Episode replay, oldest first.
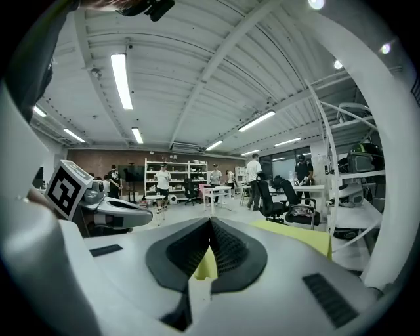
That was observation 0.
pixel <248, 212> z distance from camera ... 9.3 feet
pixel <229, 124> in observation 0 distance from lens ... 10.5 feet
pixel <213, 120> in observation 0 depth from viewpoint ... 9.7 feet
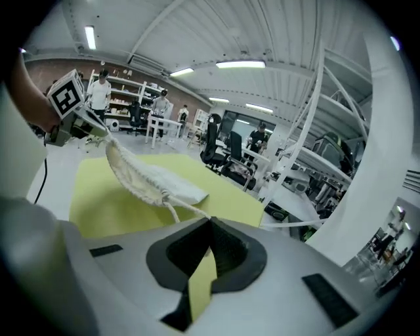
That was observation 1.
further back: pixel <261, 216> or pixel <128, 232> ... Pixel <261, 216>
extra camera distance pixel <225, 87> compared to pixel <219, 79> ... 1.8 feet
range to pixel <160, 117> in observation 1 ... 7.5 feet
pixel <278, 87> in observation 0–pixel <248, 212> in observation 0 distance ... 11.1 feet
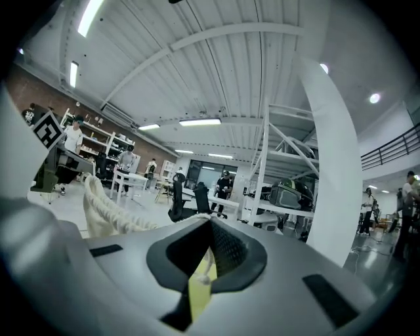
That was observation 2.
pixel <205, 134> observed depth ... 12.3 feet
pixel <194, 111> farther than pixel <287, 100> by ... 3.6 feet
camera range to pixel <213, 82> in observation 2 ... 5.0 feet
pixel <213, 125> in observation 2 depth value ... 9.9 feet
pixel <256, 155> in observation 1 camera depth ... 7.0 feet
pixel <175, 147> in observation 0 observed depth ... 14.7 feet
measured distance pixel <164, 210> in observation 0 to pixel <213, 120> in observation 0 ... 11.1 feet
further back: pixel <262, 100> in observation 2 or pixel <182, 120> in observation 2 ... Pixel <182, 120> in observation 2
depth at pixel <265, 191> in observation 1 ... 5.8 feet
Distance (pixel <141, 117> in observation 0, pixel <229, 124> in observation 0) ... 9.2 feet
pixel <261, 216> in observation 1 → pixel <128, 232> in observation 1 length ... 1.4 feet
